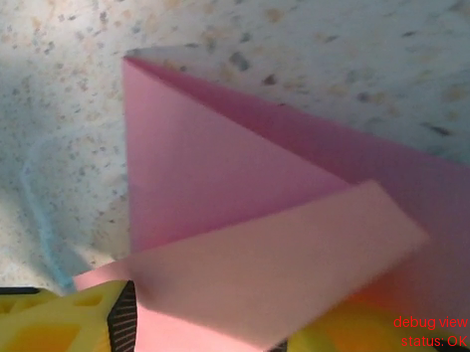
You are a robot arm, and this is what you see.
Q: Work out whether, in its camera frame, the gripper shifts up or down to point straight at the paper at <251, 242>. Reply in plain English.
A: Move up in the image.
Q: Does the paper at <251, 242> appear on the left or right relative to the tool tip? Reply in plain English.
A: Right, judging by the image.
